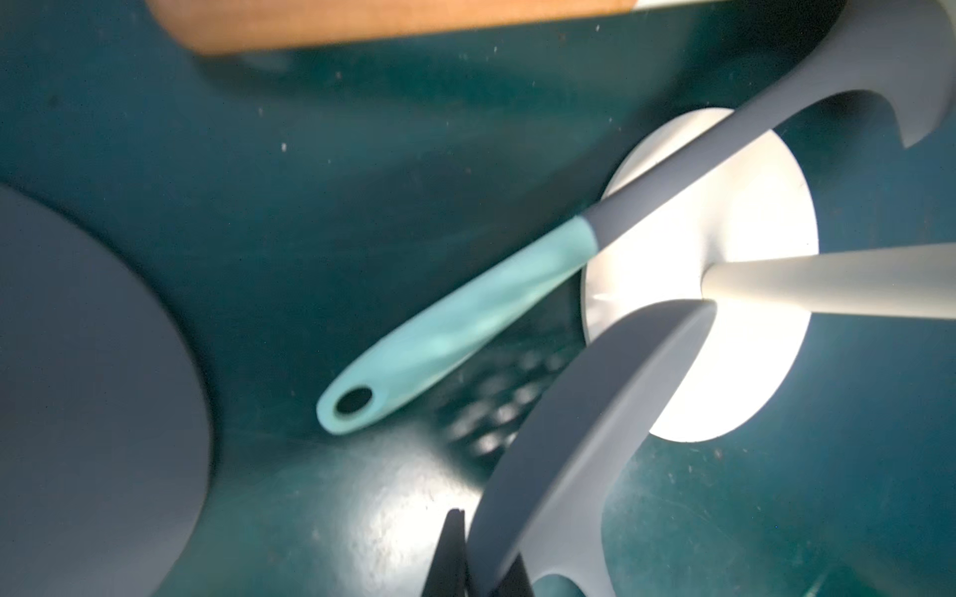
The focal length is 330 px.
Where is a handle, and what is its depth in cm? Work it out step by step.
Position in the image: (416, 355)
Endpoints: (319, 422), (593, 233)
Apparent size = √((593 − 319)² + (422 − 233)²) = 333 px
Real size ≈ 11.5 cm
Depth = focal length × real size ÷ apparent size = 330 × 11.5 ÷ 333 = 11.4 cm
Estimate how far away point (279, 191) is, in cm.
10.3
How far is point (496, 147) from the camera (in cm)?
12.1
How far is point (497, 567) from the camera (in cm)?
6.2
